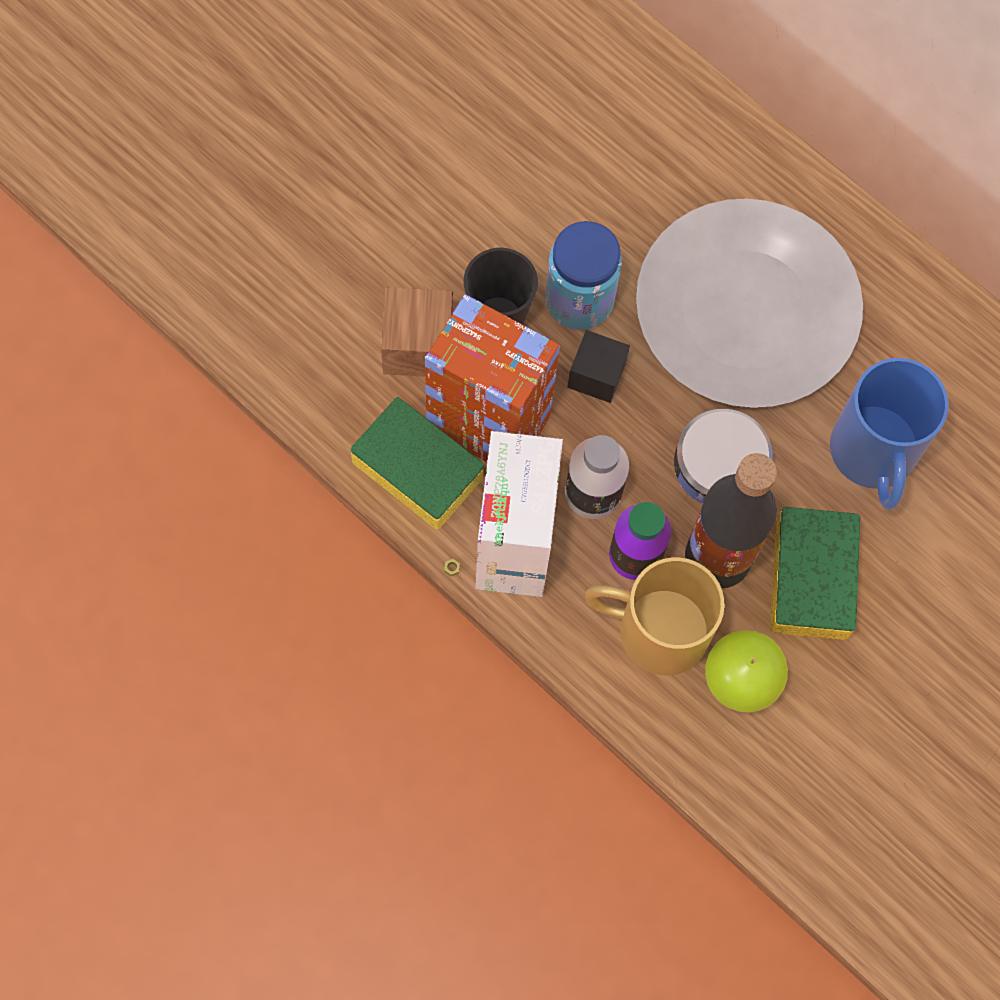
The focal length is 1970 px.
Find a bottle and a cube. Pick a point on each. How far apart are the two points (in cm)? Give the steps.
Bottle: at (639, 539), depth: about 165.7 cm
Cube: at (412, 327), depth: about 174.3 cm
Offset in the image plane: about 26.9 cm
Depth offset = 174.3 - 165.7 = 8.6 cm
Distance = sqrt(offset in the image plane^2 + depth offset^2) = sqrt(26.9^2 + 8.6^2) = 28.2 cm
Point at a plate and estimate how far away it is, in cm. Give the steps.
Position in the image: (749, 303)
Edges: (640, 274), (859, 332)
Span in pixels = sqrt((859 - 640)^2 + (332 - 274)^2) = 227 px
Physical span: about 20.6 cm
Depth = focal length * physical span / span in pixels = 1970 * 20.6 / 227 = 178.8 cm
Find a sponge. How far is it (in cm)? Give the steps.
Position in the image: (815, 573)
Edges: (812, 636), (819, 510)
Span in pixels = sqrt((819 - 812)^2 + (636 - 510)^2) = 126 px
Physical span: about 11.1 cm
Depth = focal length * physical span / span in pixels = 1970 * 11.1 / 126 = 173.5 cm
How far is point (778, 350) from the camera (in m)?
1.806
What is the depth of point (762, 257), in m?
1.835
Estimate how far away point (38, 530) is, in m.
2.645
